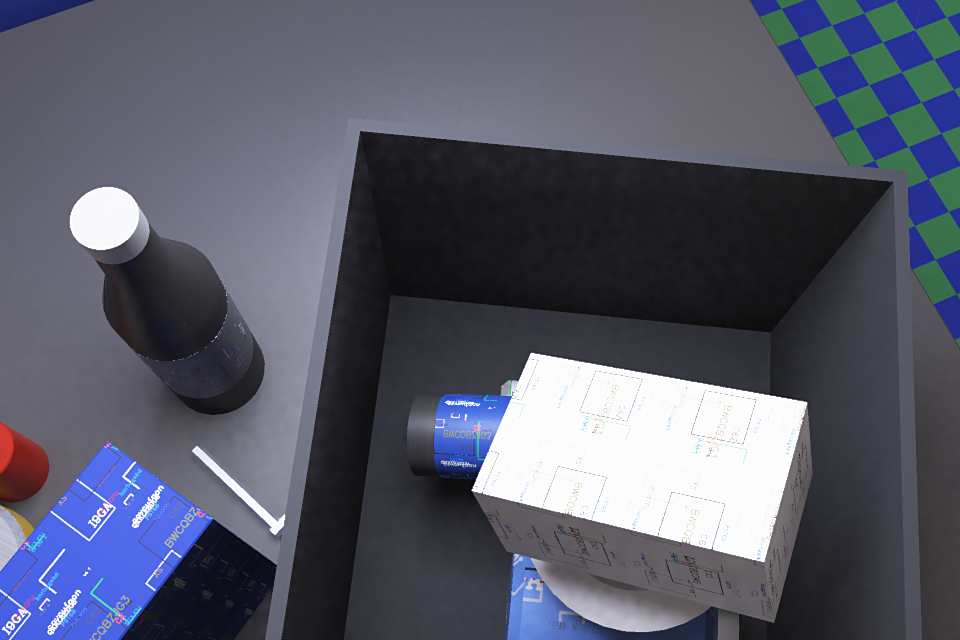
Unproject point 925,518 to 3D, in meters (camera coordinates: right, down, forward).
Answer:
(0.274, 0.122, 0.672)

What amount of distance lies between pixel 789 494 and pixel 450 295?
30.6 centimetres

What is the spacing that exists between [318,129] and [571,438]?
14.55 inches

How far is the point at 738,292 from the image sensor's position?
0.649 m

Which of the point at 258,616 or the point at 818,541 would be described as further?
the point at 258,616

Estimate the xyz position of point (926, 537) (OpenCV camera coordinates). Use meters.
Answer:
(0.273, 0.133, 0.669)

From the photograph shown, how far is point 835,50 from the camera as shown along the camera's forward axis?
5.316 feet

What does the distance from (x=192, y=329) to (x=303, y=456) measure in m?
0.135

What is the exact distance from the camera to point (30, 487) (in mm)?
659

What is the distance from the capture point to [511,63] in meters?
0.776

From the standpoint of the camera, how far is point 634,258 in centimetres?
61.7

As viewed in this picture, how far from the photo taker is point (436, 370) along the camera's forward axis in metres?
0.697

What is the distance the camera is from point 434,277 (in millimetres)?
676

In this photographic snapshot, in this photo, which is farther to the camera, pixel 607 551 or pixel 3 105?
pixel 3 105

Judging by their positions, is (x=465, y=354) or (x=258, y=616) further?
(x=465, y=354)

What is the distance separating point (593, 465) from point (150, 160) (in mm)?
430

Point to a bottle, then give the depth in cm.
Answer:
(169, 305), 53.9 cm

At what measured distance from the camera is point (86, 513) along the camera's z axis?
47.2 centimetres
